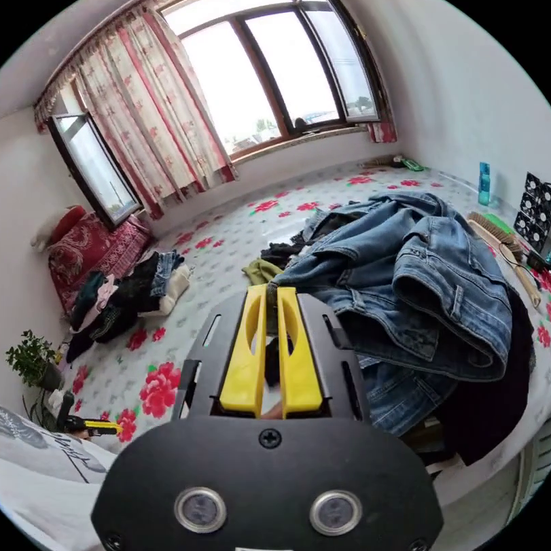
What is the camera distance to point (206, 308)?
0.681m

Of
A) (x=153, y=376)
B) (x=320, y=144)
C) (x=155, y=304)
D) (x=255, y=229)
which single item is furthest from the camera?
(x=320, y=144)

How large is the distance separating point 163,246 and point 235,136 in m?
1.146

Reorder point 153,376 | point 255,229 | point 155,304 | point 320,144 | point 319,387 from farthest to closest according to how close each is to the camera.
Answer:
point 320,144
point 255,229
point 155,304
point 153,376
point 319,387

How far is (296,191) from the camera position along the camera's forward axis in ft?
4.438

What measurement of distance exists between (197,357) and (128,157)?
6.400ft

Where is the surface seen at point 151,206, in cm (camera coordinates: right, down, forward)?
(-111.1, -65.4, 146.0)

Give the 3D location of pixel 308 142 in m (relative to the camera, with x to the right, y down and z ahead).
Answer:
(0.277, -1.067, 1.323)

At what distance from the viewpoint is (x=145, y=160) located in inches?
48.57

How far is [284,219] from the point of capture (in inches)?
41.18

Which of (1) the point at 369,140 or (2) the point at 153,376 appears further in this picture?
(1) the point at 369,140

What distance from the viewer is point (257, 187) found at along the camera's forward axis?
1.531 m

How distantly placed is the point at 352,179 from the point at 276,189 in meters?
0.607

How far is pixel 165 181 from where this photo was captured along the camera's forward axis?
4.480 ft

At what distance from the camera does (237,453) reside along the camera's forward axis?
0.120 feet

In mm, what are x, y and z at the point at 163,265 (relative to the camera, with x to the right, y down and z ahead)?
(-494, -49, 755)

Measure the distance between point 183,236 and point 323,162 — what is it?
51.86 inches

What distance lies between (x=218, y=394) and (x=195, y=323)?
657 millimetres

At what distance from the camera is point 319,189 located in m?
1.256

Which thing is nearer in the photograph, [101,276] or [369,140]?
[101,276]

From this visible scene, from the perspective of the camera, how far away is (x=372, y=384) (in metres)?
0.263

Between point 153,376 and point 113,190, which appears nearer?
point 153,376

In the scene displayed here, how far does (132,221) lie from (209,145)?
3.325 feet
